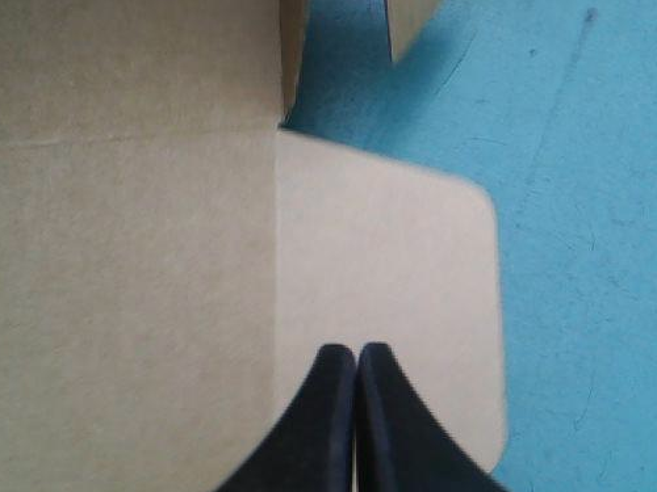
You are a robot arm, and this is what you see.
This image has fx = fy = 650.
[INFO] sensor-to-spot at pixel (163, 404) distance (centimetres): 29.0
[INFO] the spot at pixel (585, 398) observed depth (centimetres): 28.8
[INFO] distance from camera to the spot at pixel (467, 415) (centimetres): 28.6
[INFO] the spot at pixel (206, 126) z-depth (centimetres): 32.2
[INFO] the spot at pixel (180, 46) distance to camera (centimetres): 33.4
